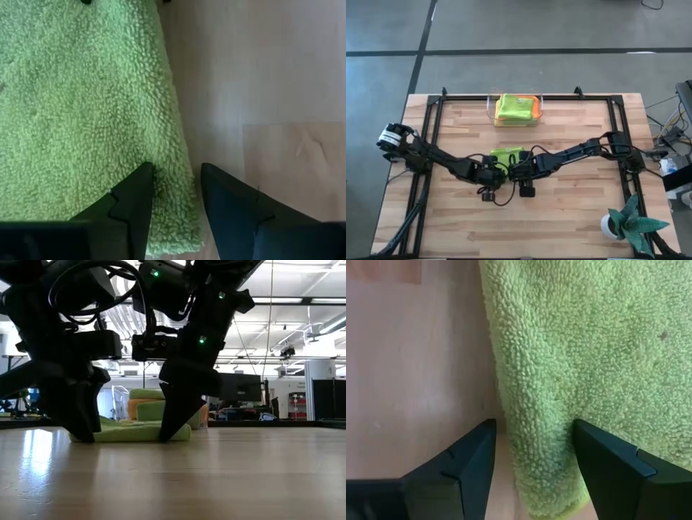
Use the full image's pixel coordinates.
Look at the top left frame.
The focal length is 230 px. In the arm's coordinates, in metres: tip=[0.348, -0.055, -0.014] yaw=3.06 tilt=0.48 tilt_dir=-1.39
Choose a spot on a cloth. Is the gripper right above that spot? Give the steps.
Cloth: pixel (53, 108)
Going straight down, the gripper lands at: (177, 173)
Offset right in the image ≈ -0.057 m
Offset up in the image ≈ 0.029 m
Image right, in the arm's axes = (cos(yaw), sin(yaw)) = (cos(3.06), sin(3.06)) = (-0.997, 0.082)
Image up, in the arm's axes = (-sin(yaw), cos(yaw)) = (-0.082, -0.997)
Move = offset right · image right + offset up · image up = -0.057 · (-0.997, 0.082) + 0.029 · (-0.082, -0.997) = (0.054, -0.034) m
New position = tip + move = (0.348, -0.055) + (0.054, -0.034) = (0.402, -0.089) m
Distance to move = √(0.054² + (-0.034)²) = 0.064 m
Lined up (within 0.02 m)? 0.064 ≥ 0.02, so no
